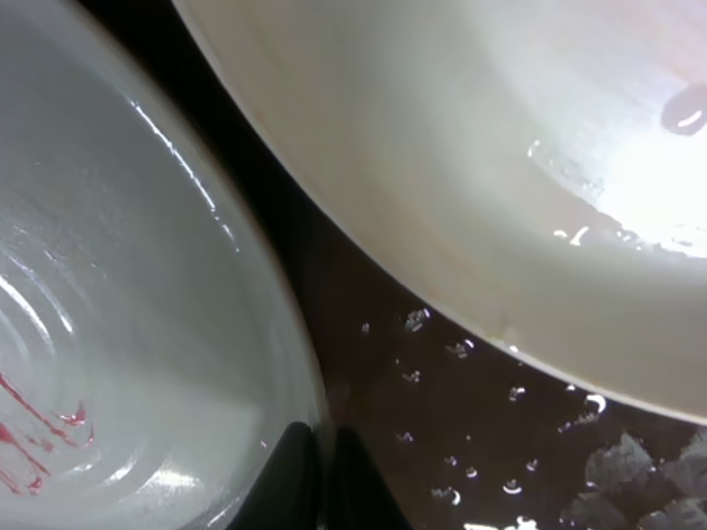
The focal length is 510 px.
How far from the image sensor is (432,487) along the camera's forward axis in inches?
4.65

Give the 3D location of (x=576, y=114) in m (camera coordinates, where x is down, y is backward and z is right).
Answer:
(-0.022, -0.078, 0.033)

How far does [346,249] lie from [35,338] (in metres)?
0.073

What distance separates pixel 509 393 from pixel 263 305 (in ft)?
0.170

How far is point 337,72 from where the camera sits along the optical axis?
77mm

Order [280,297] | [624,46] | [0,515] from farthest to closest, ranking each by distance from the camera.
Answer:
[0,515]
[280,297]
[624,46]

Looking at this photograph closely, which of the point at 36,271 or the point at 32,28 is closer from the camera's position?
the point at 32,28

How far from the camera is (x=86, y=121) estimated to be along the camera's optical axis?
8.5 centimetres

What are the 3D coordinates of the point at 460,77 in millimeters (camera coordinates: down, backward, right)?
(-28, -76, 16)

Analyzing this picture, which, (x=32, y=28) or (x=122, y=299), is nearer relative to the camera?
(x=32, y=28)

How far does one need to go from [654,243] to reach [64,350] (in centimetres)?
11.7

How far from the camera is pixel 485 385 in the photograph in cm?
10.3

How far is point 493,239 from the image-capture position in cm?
8.6

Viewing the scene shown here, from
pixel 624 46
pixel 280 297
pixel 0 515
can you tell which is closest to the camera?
pixel 624 46

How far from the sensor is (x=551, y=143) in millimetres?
80

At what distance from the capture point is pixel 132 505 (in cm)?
12.7

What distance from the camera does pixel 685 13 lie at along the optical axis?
0.071 meters

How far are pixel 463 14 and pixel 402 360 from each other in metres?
0.063

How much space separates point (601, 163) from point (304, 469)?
6.5cm

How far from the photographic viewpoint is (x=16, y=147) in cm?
8.9

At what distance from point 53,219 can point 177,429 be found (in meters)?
0.053

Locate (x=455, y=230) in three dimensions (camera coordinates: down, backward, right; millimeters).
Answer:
(-6, -85, 17)
